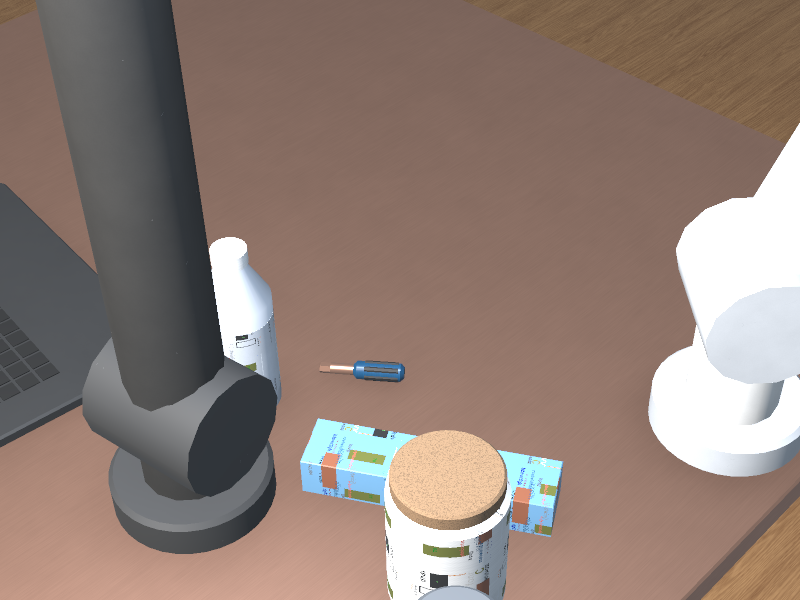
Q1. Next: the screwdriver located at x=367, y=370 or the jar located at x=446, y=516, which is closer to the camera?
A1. The jar.

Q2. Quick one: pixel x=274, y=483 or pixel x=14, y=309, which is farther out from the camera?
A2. Pixel x=14, y=309.

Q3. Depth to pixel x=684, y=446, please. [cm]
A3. ~106.0 centimetres.

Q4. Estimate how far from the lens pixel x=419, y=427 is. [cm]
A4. ~110.8 centimetres.

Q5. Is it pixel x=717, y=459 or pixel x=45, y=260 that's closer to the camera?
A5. Pixel x=717, y=459.

